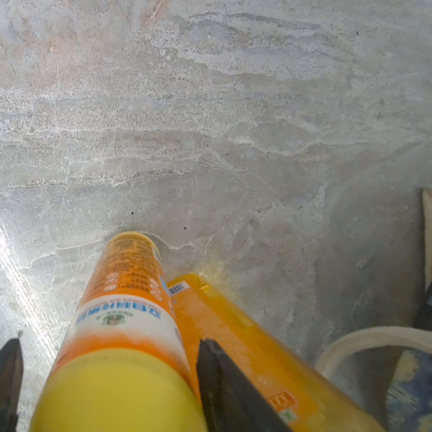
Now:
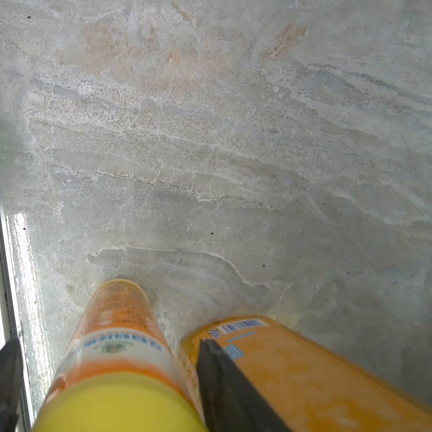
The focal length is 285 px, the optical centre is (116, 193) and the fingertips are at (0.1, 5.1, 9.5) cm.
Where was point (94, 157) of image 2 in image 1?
[0, 174]
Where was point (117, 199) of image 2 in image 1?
[35, 207]
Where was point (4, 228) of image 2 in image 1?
out of view
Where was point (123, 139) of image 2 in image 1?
[25, 147]
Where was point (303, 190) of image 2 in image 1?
[207, 146]
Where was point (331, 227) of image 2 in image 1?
[238, 174]
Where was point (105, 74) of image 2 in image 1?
out of view
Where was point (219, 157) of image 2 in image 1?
[123, 137]
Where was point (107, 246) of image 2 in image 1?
[38, 255]
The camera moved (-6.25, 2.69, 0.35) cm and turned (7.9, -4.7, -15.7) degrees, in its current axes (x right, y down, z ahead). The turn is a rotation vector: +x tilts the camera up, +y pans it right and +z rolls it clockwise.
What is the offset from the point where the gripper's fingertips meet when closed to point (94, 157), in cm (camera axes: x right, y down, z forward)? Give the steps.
In image 1: (0, 174)
Lens distortion: small
With the camera's turn undone = (0, 174) rotated by (-7.9, 4.7, 15.7) degrees = (31, 186)
Disparity in x = 31 − 94 = -63 px
Pixels from centre = 31 − 116 = -85 px
Depth = (focal length × move right − pixels from centre × move ahead) ÷ disparity = (285 × (-6.25) − (-85) × 0.35) ÷ (-63) = (-1781.25 − (-29.75)) ÷ (-63) = -1751.5 ÷ (-63) = 27.8 cm
Right of the camera ≈ -2.2 cm
Down from the camera ≈ -3.3 cm
Offset = (right, down, depth) − fingertips = (-2.2, -3.3, 27.8) − (0.1, 5.1, 9.5) = (-2.3, -8.4, 18.3) cm
Would closing now pinch that exact spot? no
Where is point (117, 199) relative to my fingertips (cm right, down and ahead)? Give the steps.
In image 1: (35, 207)
Lens distortion: small
With the camera's turn undone = (35, 207) rotated by (-7.9, 4.7, 15.7) degrees = (53, 226)
Disparity in x = 53 − 117 = -64 px
Pixels from centre = 53 − 116 = -63 px
Depth = (focal length × move right − pixels from centre × move ahead) ÷ disparity = (285 × (-6.25) − (-63) × 0.35) ÷ (-64) = (-1781.25 − (-22.05)) ÷ (-64) = -1759.2 ÷ (-64) = 27.5 cm
Right of the camera = (x − centre x) × depth ÷ focal length = (117 − 116) × 27.5 ÷ 285 = 0.1 cm
Down from the camera = (y − centre y) × depth ÷ focal length = (199 − 193) × 27.5 ÷ 285 = 0.6 cm
Offset = (right, down, depth) − fingertips = (0.1, 0.6, 27.5) − (0.1, 5.1, 9.5) = (0.0, -4.5, 18.0) cm
Would closing now pinch that exact spot? no
